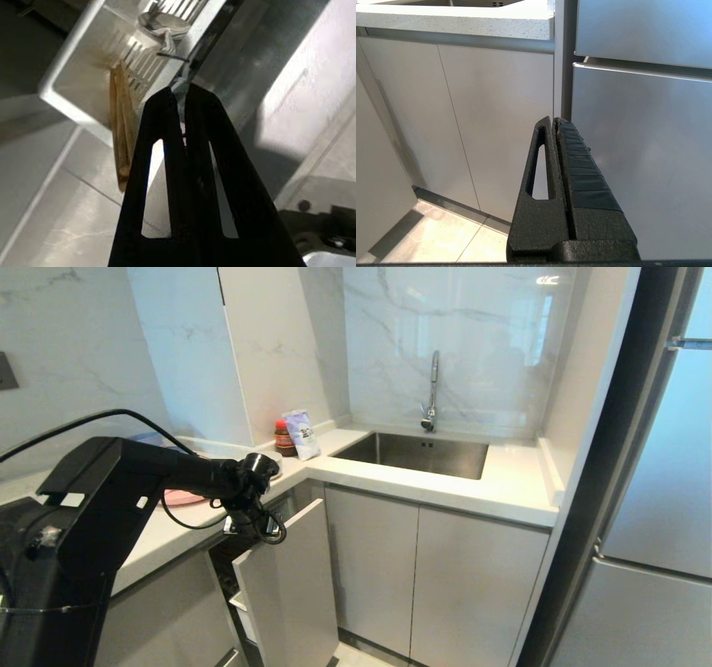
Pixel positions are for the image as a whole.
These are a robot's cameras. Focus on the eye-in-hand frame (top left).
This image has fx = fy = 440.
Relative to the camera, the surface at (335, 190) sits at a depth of 90.3 cm.
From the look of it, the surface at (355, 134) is 87.7 cm from the camera.
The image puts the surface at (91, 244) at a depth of 96.2 cm.
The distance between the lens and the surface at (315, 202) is 91.3 cm.
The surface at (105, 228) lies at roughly 95.1 cm from the camera.
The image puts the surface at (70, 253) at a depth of 97.4 cm.
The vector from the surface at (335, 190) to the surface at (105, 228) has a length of 48.6 cm.
